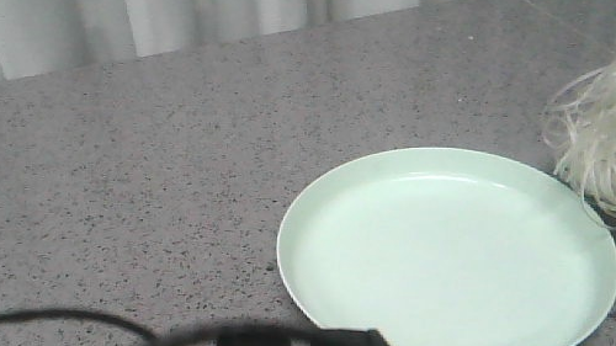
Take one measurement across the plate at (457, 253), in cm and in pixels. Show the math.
True size ≈ 18.0 cm
Edges: (302, 191), (597, 325)
Size in the image = √((597 - 302)² + (325 - 191)²) = 324 px
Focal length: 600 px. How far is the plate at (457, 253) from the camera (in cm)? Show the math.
Distance = focal length × true size / size in the image = 600 × 18.0 / 324 = 33.3 cm
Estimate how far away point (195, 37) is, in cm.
62.1
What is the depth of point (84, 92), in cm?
54.8
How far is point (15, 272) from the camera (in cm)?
37.1
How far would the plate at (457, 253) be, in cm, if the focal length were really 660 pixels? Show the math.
Distance = focal length × true size / size in the image = 660 × 18.0 / 324 = 36.7 cm
